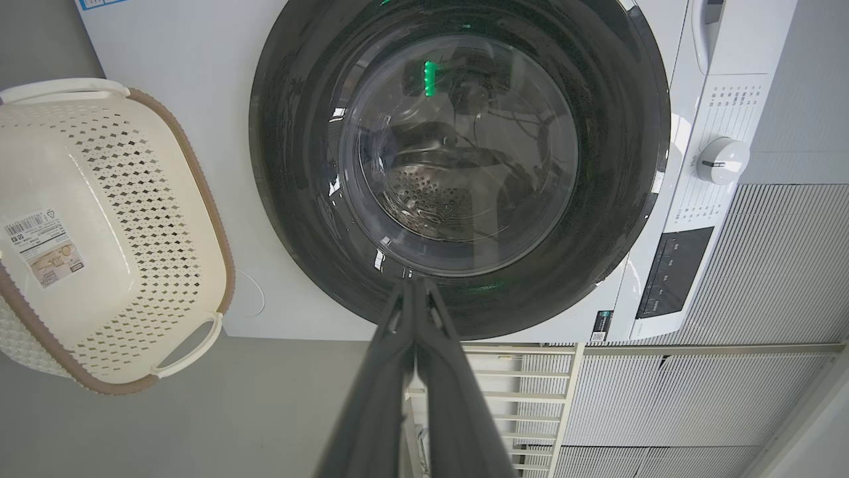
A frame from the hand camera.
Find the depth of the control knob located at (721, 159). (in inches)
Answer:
about 12.9 inches
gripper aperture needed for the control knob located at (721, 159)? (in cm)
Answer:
about 4.8 centimetres
